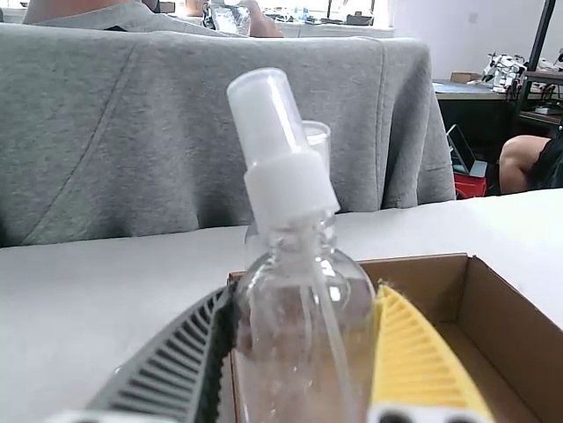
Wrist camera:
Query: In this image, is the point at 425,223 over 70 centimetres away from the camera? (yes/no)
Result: no
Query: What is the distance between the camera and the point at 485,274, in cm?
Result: 23.2 centimetres
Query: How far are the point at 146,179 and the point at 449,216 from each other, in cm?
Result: 31.3 centimetres
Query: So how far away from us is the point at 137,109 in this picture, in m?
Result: 0.325 metres
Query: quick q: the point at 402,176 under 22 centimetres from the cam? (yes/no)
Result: no
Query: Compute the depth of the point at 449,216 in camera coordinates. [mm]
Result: 429 millimetres
